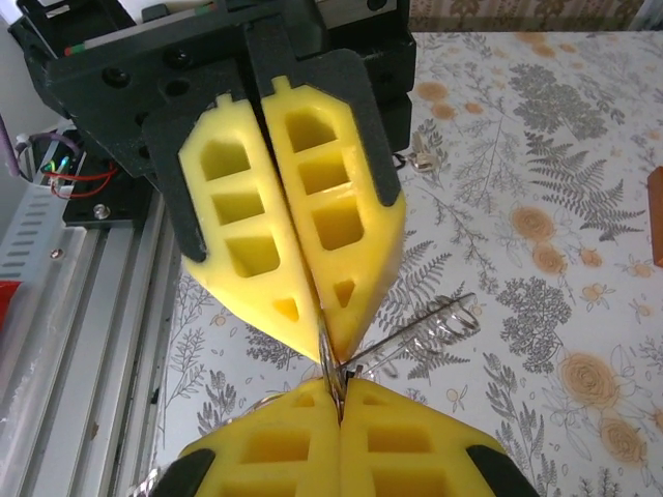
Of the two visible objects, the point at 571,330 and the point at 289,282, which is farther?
the point at 571,330

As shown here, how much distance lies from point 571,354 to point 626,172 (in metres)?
0.24

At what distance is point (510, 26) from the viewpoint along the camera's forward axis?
666mm

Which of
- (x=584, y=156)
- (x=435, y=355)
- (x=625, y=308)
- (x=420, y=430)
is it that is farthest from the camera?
(x=584, y=156)

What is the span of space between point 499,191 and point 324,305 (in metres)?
0.36

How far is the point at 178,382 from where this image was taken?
0.936 feet

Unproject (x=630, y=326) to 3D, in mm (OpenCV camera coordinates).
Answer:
(238, 63, 322)

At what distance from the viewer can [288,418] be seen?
73 millimetres

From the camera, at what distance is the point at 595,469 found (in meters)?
0.26

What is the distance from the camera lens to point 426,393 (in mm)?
286

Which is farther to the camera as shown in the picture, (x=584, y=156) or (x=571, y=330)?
(x=584, y=156)

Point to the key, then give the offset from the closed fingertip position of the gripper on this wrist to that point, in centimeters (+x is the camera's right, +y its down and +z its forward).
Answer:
[444,314], offset (8.6, 1.7, 22.8)

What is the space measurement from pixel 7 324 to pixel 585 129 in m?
0.59

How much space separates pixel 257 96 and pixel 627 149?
19.28 inches

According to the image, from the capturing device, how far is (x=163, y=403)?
10.90 inches

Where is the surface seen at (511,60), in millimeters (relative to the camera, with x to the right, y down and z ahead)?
(240, -255, 545)

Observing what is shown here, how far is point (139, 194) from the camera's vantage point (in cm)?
37.0

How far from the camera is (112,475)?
25.7cm

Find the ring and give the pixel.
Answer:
(328, 358)
